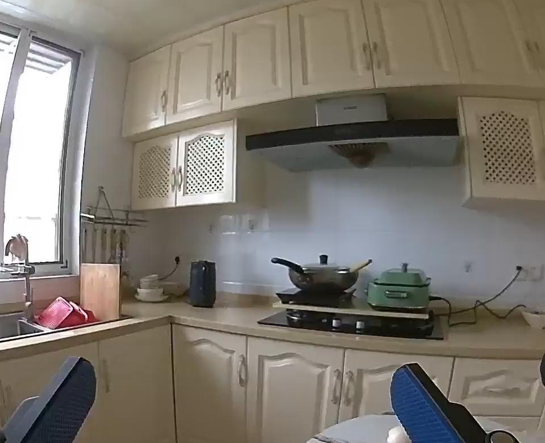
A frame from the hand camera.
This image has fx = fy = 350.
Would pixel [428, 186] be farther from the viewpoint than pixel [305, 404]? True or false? True.
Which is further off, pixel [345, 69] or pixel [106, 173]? My answer is pixel [106, 173].
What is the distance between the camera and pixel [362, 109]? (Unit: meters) Approximately 1.49m.
